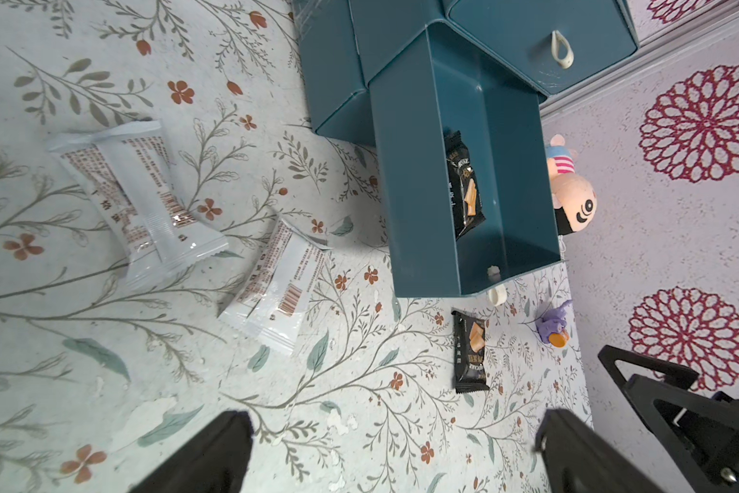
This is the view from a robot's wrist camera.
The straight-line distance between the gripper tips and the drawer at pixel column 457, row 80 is 312 millimetres.
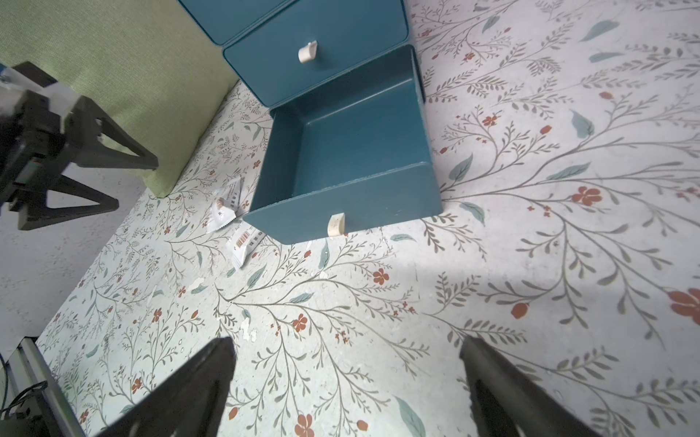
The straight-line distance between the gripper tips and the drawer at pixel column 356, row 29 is 258 millimetres.
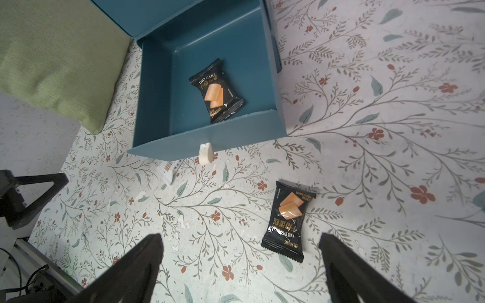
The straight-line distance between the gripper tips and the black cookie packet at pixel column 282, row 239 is 141 millimetres.
